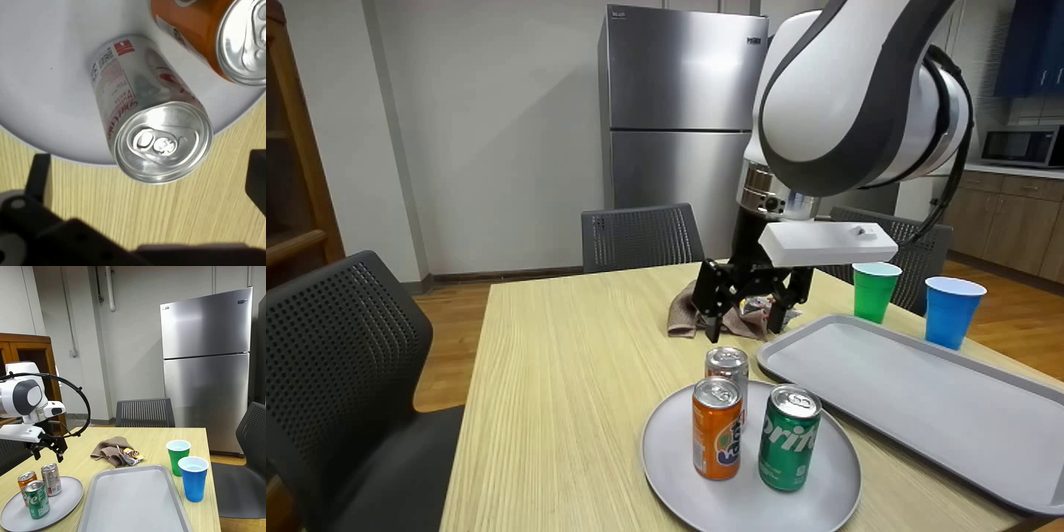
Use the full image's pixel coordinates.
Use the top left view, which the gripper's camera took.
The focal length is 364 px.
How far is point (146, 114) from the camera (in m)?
0.18
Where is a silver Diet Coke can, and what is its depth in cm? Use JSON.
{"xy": [116, 81], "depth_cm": 21.7}
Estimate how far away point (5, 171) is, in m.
0.33
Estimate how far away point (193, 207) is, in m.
0.36
